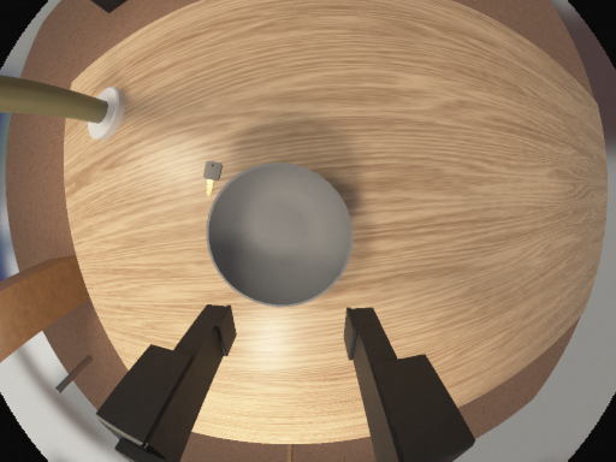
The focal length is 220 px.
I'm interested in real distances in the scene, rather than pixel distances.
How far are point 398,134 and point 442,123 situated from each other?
0.073m

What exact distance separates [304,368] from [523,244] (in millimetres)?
460

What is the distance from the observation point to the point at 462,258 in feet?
0.867

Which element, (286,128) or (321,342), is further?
(321,342)

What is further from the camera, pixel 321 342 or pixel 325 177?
pixel 321 342

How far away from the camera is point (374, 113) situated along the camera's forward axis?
0.225 m

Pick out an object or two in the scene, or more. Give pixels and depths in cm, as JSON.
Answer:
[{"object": "key", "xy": [212, 175], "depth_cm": 23.7}, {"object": "bowl", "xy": [279, 235], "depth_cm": 25.1}]

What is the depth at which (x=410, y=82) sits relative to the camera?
0.214 meters

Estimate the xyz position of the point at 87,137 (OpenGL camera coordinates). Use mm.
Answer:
(-401, 169, -217)

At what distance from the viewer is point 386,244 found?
0.259m

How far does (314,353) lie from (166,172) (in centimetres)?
33.4

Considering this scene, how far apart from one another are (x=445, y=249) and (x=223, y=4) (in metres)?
0.504

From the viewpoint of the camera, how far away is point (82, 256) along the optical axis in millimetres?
262

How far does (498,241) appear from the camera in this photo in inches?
10.23

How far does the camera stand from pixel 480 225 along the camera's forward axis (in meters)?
0.254

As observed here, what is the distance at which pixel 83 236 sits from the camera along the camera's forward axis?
254 mm

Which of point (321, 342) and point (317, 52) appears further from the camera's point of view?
point (321, 342)

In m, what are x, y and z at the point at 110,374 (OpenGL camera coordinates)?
(-2.100, -1.525, -1.217)
